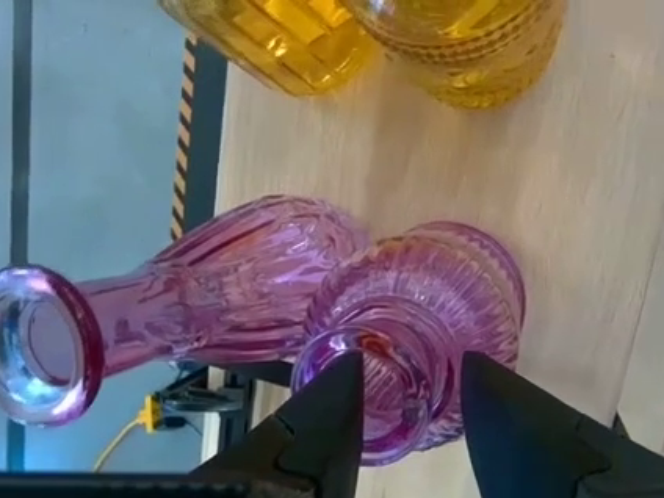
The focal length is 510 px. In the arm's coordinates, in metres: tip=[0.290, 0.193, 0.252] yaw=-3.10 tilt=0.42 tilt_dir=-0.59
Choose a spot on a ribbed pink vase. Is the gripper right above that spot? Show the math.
Ribbed pink vase: pixel (207, 306)
Going straight down, the gripper lands at: (421, 373)
Offset right in the image ≈ -0.071 m
Offset up in the image ≈ 0.009 m
Image right, in the arm's axes = (cos(yaw), sin(yaw)) = (cos(-3.10), sin(-3.10)) = (-0.999, -0.042)
Image up, in the arm's axes = (-sin(yaw), cos(yaw)) = (0.042, -0.999)
Move = offset right * image right + offset up * image up = -0.071 * (-0.999, -0.042) + 0.009 * (0.042, -0.999) = (0.071, -0.006) m
Goal = tip + move = (0.290, 0.193) + (0.071, -0.006) = (0.361, 0.187) m
Length of the move = sqrt(0.071^2 + (-0.006)^2) = 0.071 m
Lined up (within 0.02 m)? 0.071 >= 0.02, so no
